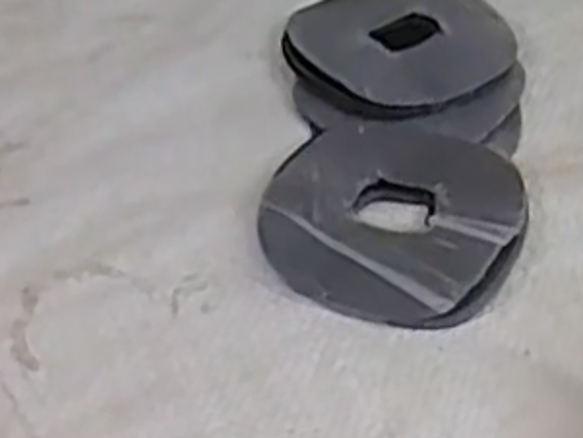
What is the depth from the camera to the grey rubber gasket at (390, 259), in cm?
37.0
